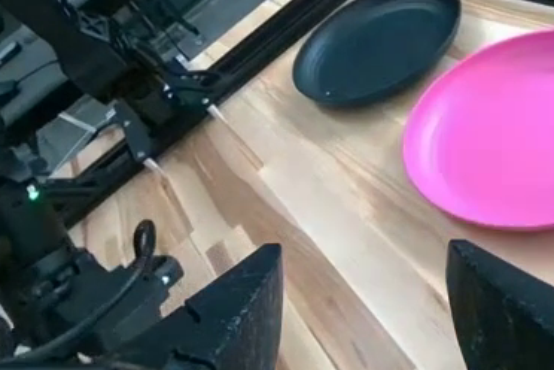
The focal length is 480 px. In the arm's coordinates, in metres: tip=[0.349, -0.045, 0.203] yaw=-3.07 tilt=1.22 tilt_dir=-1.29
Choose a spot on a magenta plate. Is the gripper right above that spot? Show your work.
Magenta plate: at (547, 126)
Going straight down, the gripper lands: below the image
Gap right in the image ≈ 0.077 m
Gap up in the image ≈ 0.236 m
Image right, in the arm's axes = (cos(yaw), sin(yaw)) = (cos(-3.07), sin(-3.07)) = (-0.997, -0.072)
Image up, in the arm's axes = (-sin(yaw), cos(yaw)) = (0.072, -0.997)
Move = gap right × image right + gap up × image up = 0.077 × (-0.997, -0.072) + 0.236 × (0.072, -0.997) = (-0.060, -0.241) m
Target = tip + move = (0.349, -0.045) + (-0.060, -0.241) = (0.289, -0.286) m
Distance to move = √((-0.060)² + (-0.241)²) = 0.248 m
Lined up (within 0.02 m)? 0.248 ≥ 0.02, so no
